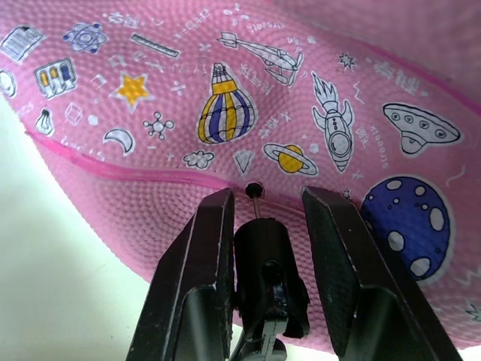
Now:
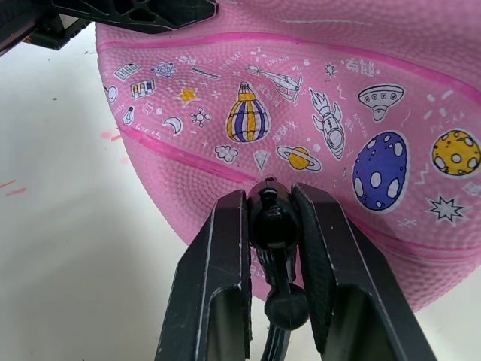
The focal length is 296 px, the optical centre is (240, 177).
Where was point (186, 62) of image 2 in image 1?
[121, 22]
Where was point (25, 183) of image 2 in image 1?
out of view
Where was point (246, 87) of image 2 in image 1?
[223, 72]
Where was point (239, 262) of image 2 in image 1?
on the gripper
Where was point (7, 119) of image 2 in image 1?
out of view
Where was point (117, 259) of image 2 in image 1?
[63, 252]
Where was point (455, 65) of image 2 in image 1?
out of view
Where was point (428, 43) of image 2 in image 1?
out of view
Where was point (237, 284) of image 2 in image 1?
on the gripper
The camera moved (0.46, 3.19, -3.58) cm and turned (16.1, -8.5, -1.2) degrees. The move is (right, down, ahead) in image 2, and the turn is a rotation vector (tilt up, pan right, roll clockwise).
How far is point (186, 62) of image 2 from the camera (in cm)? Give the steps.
Match in image 1: (121, 22)
Lens distortion: small
Without the rotation = (121, 22) rotated by (-16.1, 8.5, 1.2) degrees = (180, 119)
Parallax in y = 119 - 62 = 57 px
Pixels from centre = 119 - 177 = -58 px
Depth = (focal length * move down - pixels from centre * move ahead) / parallax = (296 * 3.19 - (-58) * (-3.58)) / 57 = (944.24 - 207.64) / 57 = 736.6 / 57 = 12.9 cm
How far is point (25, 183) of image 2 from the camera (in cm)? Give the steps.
Match in image 1: out of view, so can't triangulate
Estimated depth: about 22.7 cm
